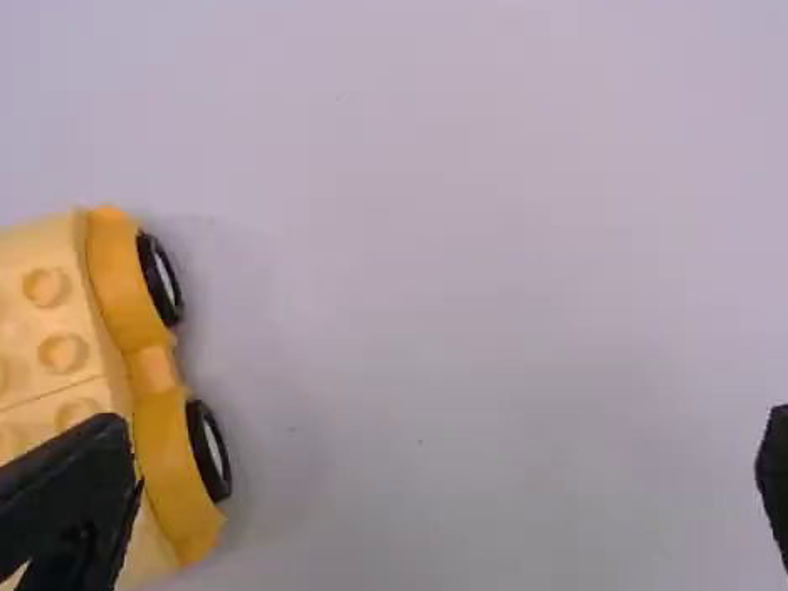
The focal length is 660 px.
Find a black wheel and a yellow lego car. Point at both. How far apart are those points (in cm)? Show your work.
Black wheel: pixel (205, 440), depth ~ 16.2 cm
Yellow lego car: pixel (42, 319), depth ~ 15.1 cm
Difference in the image plane ~ 4.7 cm
Depth difference = 16.2 - 15.1 = 1.1 cm
Total distance = sqrt(difference in the image plane**2 + depth difference**2) = sqrt(4.7**2 + 1.1**2) = 4.8 cm
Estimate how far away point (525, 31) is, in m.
0.242
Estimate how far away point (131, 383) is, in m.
0.165
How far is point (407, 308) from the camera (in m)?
0.206
